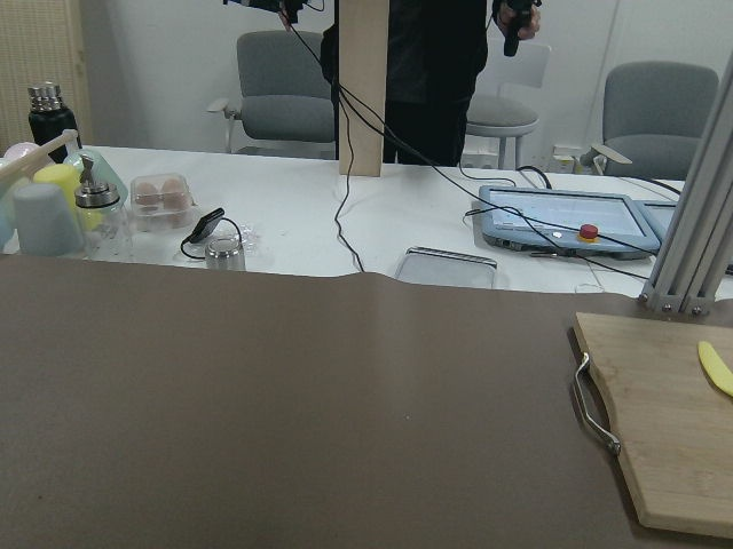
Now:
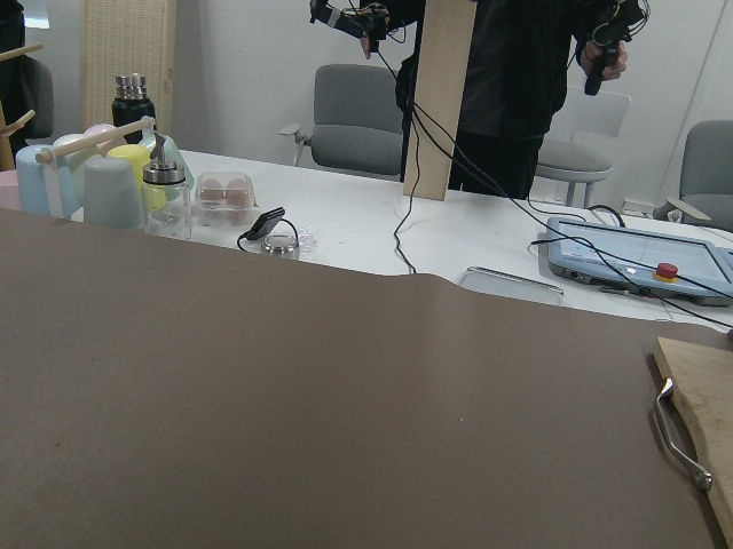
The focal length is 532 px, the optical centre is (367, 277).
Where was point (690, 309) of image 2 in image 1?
[611, 265]
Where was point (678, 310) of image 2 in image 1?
[600, 267]
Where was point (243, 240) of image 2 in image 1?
[186, 245]
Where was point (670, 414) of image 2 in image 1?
[587, 386]
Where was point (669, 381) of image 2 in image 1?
[586, 355]
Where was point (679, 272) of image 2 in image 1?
[600, 231]
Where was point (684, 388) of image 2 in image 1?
[598, 361]
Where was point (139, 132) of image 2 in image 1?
[62, 147]
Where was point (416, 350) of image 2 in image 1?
[363, 353]
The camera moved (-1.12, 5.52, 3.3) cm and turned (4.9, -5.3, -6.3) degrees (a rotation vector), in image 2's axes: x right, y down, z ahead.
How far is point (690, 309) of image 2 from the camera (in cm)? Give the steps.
Same point in image 1: (611, 265)
Lens distortion: small
With the camera's turn undone = (611, 265) rotated by (-4.9, 5.3, 6.3) degrees = (672, 342)
Parallax in y = 342 - 309 = 33 px
Pixels from centre = 342 - 277 = 65 px
Depth = (focal length × move down - pixels from centre × move ahead) / parallax = (532 × 5.52 - 65 × 3.3) / 33 = (2936.64 - 214.5) / 33 = 2722.14 / 33 = 82.5 cm
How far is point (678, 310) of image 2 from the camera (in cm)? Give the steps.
Same point in image 1: (600, 267)
Lens distortion: small
With the camera's turn undone = (600, 267) rotated by (-4.9, 5.3, 6.3) degrees = (659, 343)
Parallax in y = 343 - 310 = 33 px
Pixels from centre = 343 - 277 = 66 px
Depth = (focal length × move down - pixels from centre × move ahead) / parallax = (532 × 5.52 - 66 × 3.3) / 33 = (2936.64 - 217.8) / 33 = 2718.84 / 33 = 82.4 cm
